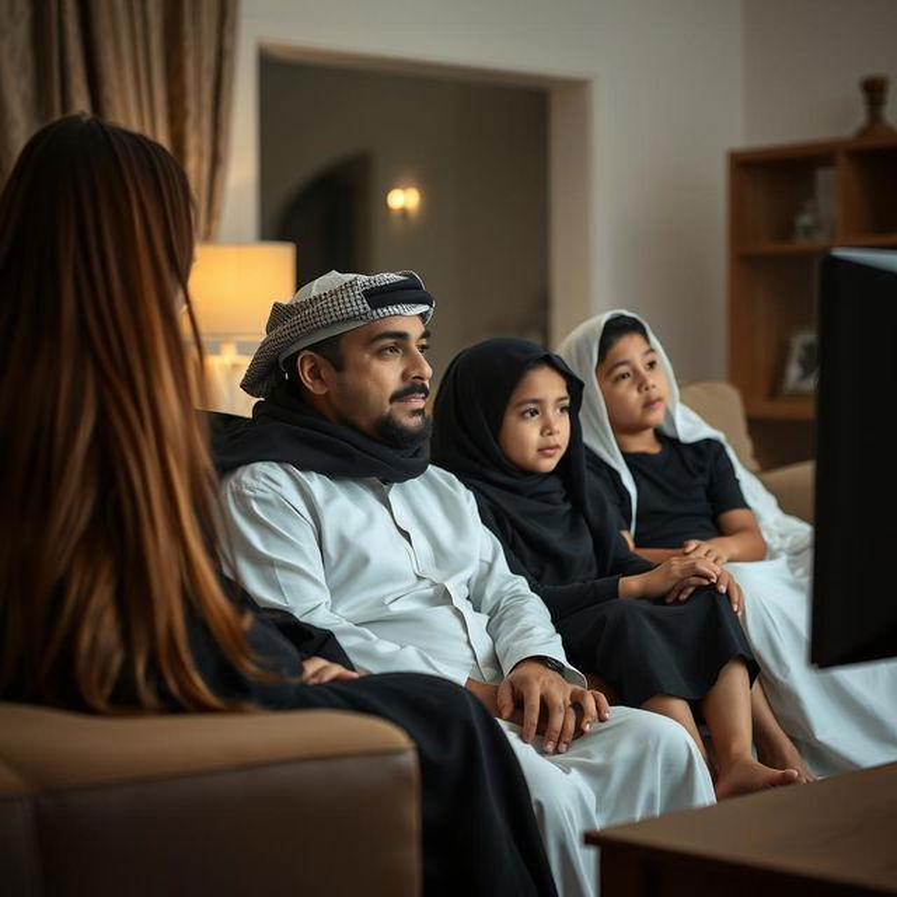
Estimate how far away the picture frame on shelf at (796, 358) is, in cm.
609.0
